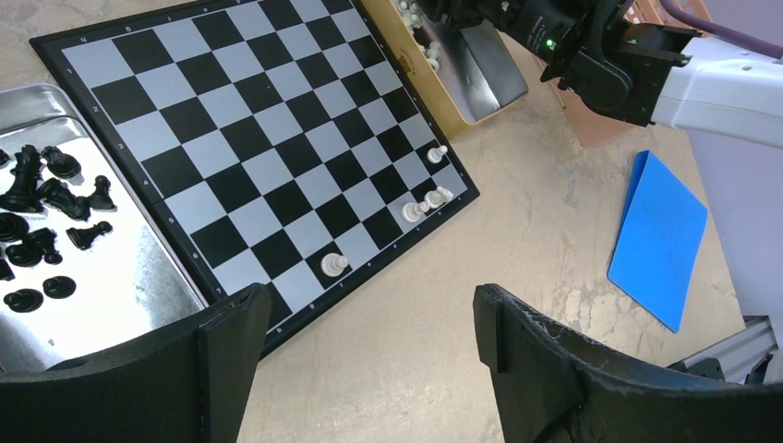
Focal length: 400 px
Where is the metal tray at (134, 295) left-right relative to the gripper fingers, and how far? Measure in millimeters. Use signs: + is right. -183
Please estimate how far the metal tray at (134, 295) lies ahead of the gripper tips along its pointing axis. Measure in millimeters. 73
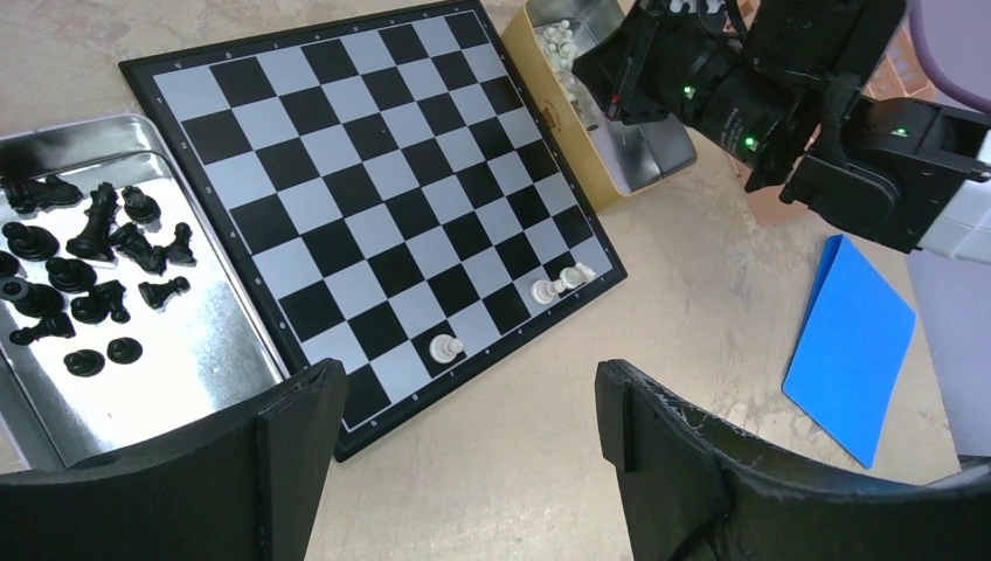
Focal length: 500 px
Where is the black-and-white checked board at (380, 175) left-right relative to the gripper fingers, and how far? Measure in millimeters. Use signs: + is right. -81
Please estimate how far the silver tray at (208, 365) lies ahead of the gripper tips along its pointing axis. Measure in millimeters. 88
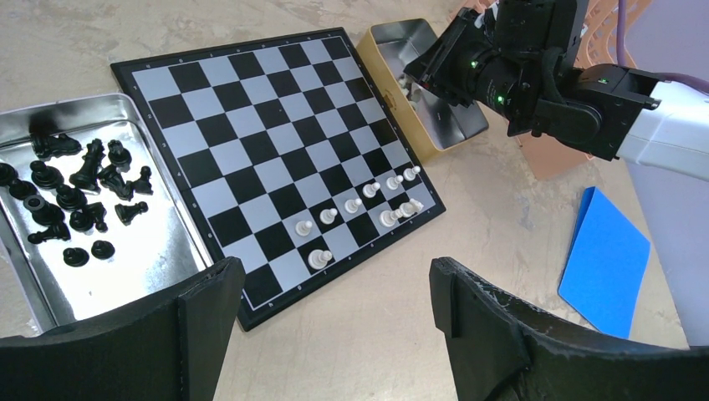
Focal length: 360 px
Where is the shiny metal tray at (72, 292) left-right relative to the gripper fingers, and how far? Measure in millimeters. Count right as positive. -222
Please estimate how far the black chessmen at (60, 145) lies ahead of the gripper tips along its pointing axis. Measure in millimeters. 160
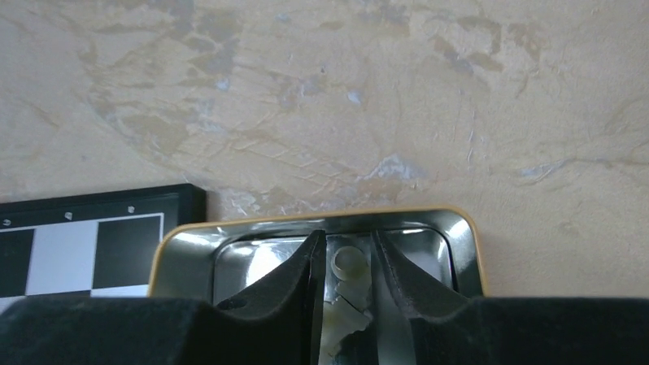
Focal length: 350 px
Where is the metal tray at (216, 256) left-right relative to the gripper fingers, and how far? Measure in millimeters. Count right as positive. -63
